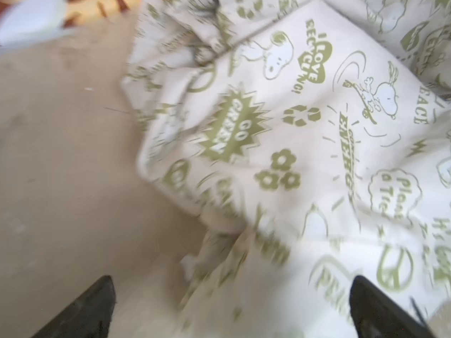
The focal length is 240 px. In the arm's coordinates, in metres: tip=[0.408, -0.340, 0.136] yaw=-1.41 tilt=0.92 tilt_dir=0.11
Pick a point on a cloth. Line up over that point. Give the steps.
Cloth: pixel (348, 85)
Going straight down, the gripper lands at: (222, 283)
Error right in the picture: about 0.104 m
Error up in the picture: about 0.143 m
Picture right, in the arm's axes = (cos(yaw), sin(yaw)) = (cos(-1.41), sin(-1.41)) = (0.160, -0.987)
Picture up, in the arm's axes = (-sin(yaw), cos(yaw)) = (0.987, 0.160)
Move = error right * picture right + error up * picture up = 0.104 * (0.160, -0.987) + 0.143 * (0.987, 0.160) = (0.158, -0.080) m
Goal = tip + move = (0.408, -0.340) + (0.158, -0.080) = (0.566, -0.420) m
Length of the move = sqrt(0.158^2 + (-0.080)^2) = 0.177 m
Lined up already (within 0.02 m)? 0.177 >= 0.02, so no
